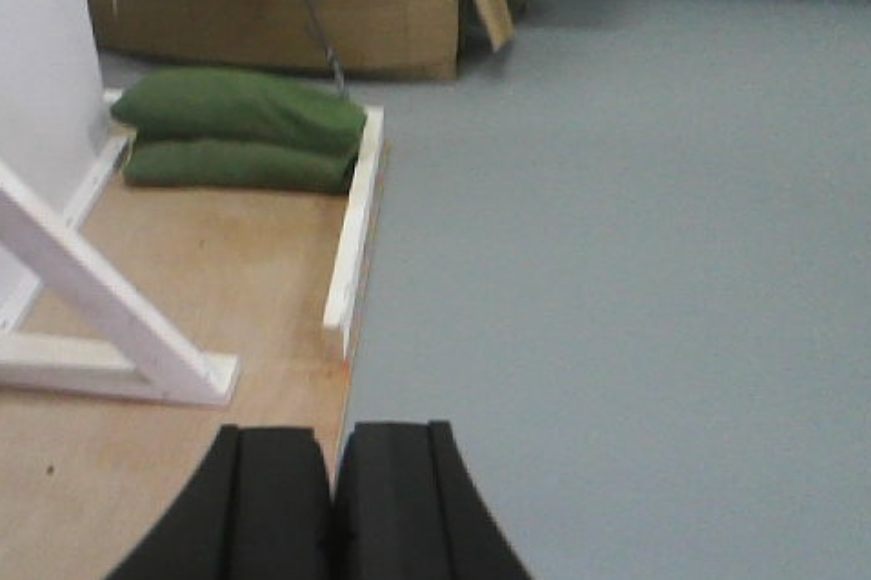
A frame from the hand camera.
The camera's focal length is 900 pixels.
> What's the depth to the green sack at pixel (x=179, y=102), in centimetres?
Around 165.8 cm.
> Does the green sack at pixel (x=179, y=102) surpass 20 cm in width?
nope
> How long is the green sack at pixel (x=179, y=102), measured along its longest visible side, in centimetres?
I'd guess 45.3 cm.
